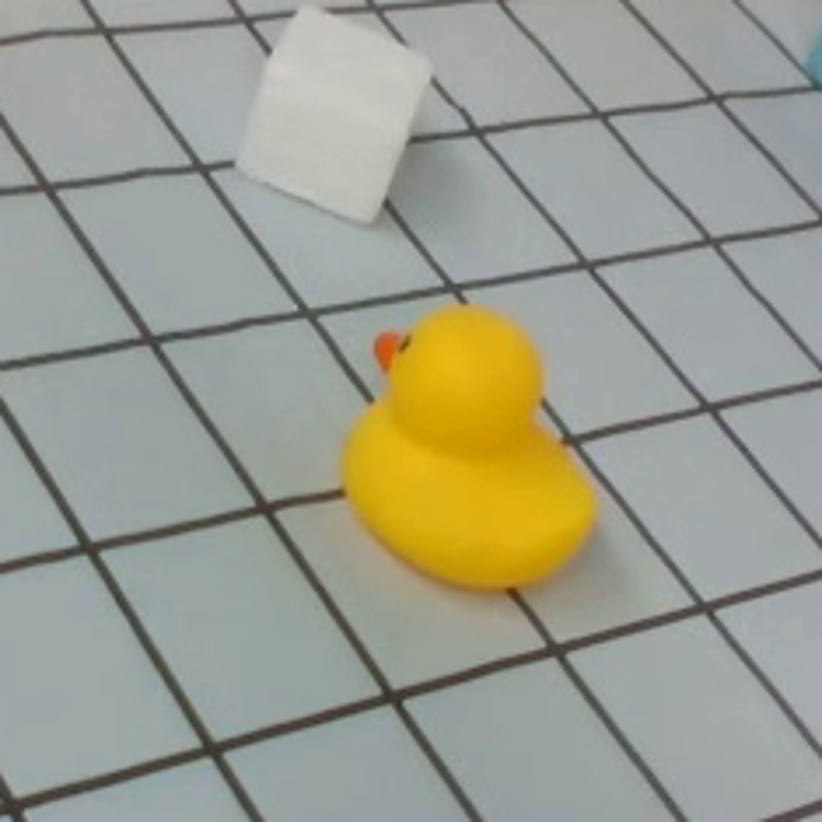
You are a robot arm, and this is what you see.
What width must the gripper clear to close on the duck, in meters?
About 0.040 m.
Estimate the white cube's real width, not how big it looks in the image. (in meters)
About 0.034 m.
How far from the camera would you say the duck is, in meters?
About 0.401 m.
